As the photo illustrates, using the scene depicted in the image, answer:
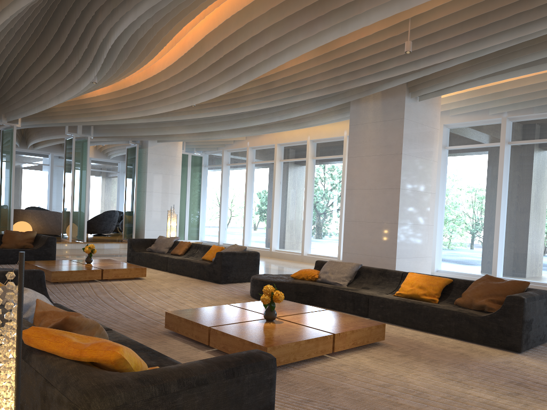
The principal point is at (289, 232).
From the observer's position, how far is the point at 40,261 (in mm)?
8708

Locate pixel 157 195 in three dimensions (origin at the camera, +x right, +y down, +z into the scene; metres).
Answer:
(-4.38, -1.23, 15.63)

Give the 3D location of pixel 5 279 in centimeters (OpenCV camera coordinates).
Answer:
(-278, 46, 462)

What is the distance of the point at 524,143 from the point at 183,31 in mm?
6799

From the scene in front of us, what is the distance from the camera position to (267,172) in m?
15.1

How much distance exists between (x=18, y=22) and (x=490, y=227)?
30.0 feet

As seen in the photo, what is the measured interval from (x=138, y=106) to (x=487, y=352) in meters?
9.43

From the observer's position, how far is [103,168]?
22.1 meters

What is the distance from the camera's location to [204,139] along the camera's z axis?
47.6 feet

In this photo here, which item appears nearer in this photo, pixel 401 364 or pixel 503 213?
pixel 401 364

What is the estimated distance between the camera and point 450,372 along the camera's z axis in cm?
401

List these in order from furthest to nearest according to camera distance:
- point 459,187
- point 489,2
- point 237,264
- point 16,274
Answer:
point 459,187 > point 237,264 > point 489,2 > point 16,274

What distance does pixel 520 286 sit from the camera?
17.4ft

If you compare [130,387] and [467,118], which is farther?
[467,118]

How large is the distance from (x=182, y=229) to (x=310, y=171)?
227 inches

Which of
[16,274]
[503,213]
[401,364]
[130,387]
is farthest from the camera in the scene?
[503,213]

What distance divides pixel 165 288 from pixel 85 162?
8.46 meters

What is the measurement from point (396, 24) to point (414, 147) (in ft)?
8.75

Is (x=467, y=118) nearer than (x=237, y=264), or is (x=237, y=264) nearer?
(x=237, y=264)

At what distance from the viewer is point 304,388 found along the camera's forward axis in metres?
3.46

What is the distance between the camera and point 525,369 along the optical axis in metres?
4.22

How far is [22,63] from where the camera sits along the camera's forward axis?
971 cm

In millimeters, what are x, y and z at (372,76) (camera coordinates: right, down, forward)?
(1323, -2510, 7631)
